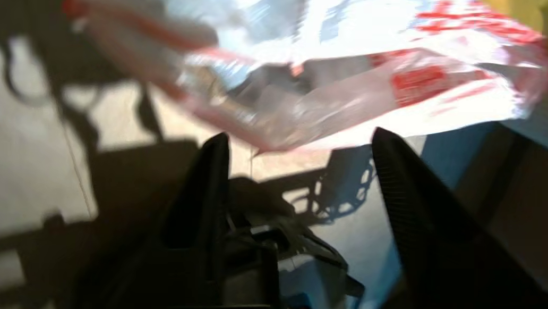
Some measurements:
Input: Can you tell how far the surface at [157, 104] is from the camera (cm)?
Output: About 57.5cm.
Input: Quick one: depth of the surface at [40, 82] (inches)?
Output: About 19.3in.
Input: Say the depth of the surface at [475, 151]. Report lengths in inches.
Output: About 40.2in.
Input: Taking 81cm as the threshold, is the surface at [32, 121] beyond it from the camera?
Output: No.
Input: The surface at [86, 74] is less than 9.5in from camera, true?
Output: No.
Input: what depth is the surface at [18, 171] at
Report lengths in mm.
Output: About 538mm.
